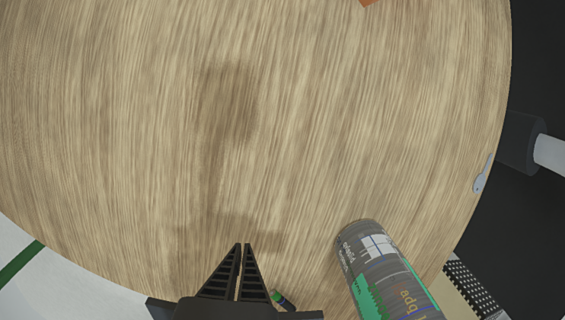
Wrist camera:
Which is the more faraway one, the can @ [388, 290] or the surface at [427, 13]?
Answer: The surface at [427, 13].
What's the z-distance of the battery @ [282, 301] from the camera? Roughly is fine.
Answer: 212 mm.
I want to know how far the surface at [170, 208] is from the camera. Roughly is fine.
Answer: 182 mm.
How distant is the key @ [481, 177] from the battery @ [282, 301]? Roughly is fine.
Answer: 276 mm.
